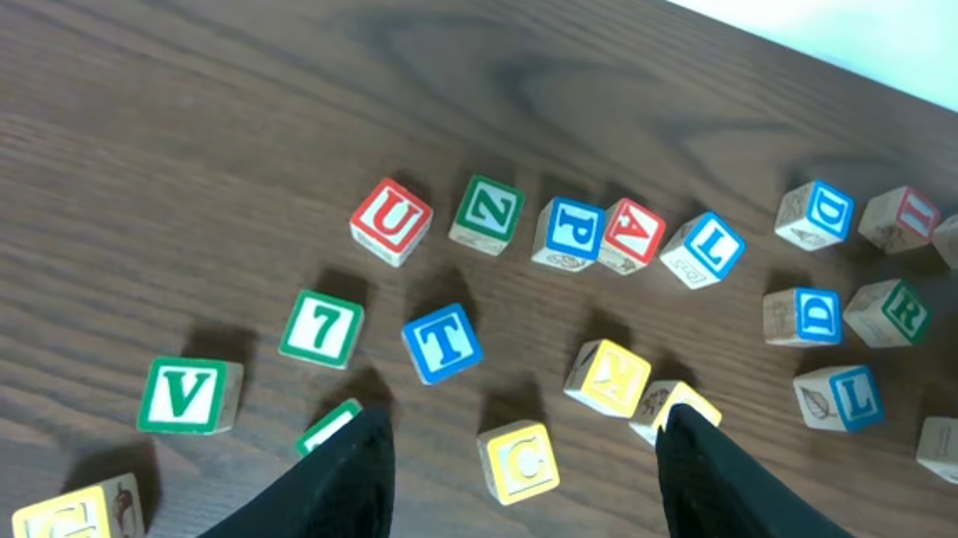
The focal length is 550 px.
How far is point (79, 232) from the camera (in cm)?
26.1
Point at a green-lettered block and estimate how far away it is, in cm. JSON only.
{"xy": [192, 385], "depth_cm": 23.0}
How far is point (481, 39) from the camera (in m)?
0.341
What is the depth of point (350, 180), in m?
0.299
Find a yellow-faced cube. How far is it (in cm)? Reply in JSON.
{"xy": [513, 446], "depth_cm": 25.5}
